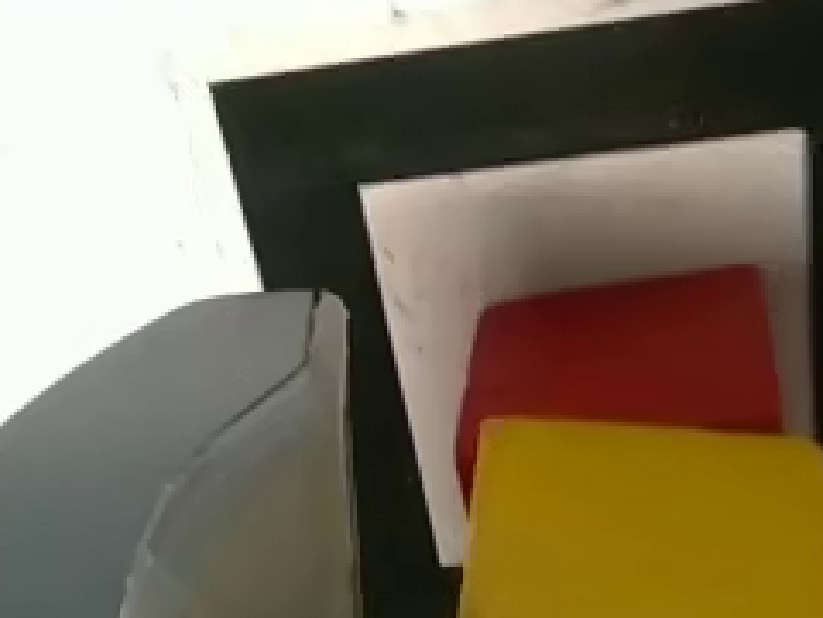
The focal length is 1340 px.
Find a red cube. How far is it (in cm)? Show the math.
Position in the image: (677, 345)
Edge pixels: (465, 403), (770, 340)
Apparent size = √((770 − 465)² + (403 − 340)²) = 311 px
Physical size ≈ 4.0 cm
Distance = focal length × physical size / apparent size = 1340 × 4.0 / 311 = 17.2 cm
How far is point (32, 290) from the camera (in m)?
0.213
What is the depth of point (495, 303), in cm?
19.9
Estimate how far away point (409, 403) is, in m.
0.213
